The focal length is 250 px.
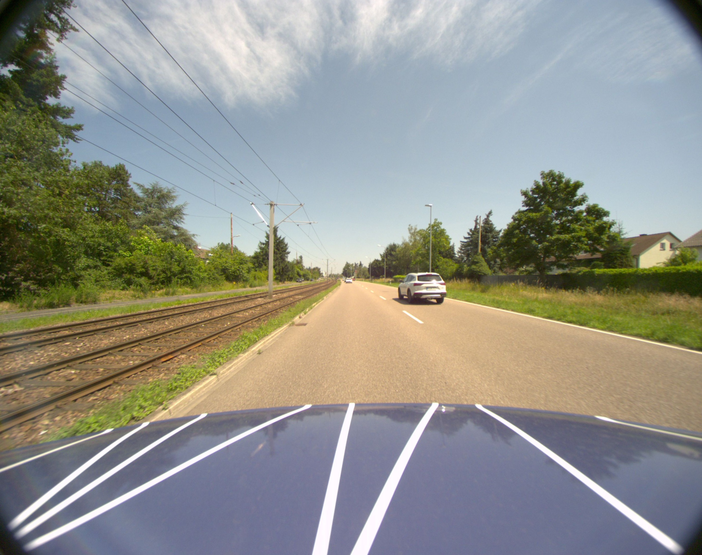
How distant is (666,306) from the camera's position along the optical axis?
9.17 metres

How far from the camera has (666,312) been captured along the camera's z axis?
8713 mm

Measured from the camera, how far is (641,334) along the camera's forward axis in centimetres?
656

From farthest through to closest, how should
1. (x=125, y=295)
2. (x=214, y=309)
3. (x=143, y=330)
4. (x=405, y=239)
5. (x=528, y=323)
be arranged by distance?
(x=405, y=239) > (x=125, y=295) > (x=214, y=309) > (x=528, y=323) > (x=143, y=330)

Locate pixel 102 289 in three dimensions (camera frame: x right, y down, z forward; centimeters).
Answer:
(-1839, 67, 1817)

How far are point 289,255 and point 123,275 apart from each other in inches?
1830

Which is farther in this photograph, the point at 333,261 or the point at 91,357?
the point at 333,261

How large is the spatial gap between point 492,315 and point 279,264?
55.1 meters

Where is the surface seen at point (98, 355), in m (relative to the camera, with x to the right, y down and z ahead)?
(-5.69, 1.69, 5.52)

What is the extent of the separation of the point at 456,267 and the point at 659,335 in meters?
34.3

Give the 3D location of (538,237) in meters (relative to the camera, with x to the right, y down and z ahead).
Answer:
(14.59, -3.36, 19.38)

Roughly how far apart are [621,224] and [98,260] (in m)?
46.0

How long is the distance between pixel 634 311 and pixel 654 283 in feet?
31.2

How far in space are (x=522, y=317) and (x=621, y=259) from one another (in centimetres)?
2005

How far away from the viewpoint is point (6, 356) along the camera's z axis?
5.10 metres

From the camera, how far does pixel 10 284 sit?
12.3 m

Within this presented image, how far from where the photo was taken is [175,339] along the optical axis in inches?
281

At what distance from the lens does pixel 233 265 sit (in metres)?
35.5

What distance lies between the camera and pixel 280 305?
52.3 ft

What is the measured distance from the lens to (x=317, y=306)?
48.6 feet

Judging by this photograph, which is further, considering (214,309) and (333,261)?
(333,261)

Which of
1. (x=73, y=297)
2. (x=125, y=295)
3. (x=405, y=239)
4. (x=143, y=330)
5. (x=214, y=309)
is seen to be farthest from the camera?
(x=405, y=239)
